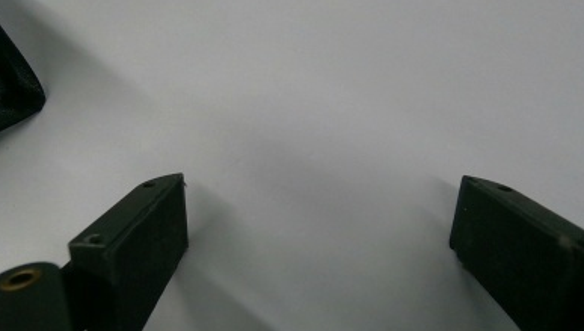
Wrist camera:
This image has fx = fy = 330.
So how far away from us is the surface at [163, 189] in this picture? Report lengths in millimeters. Roughly 75 mm.
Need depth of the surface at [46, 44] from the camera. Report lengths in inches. Approximately 5.5 in.
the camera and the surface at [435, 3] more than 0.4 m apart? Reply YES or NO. NO
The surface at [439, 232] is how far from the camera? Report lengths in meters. Somewhere near 0.104 m.
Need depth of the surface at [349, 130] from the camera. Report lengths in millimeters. 122 mm from the camera.
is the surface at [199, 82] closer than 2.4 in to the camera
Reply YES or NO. NO
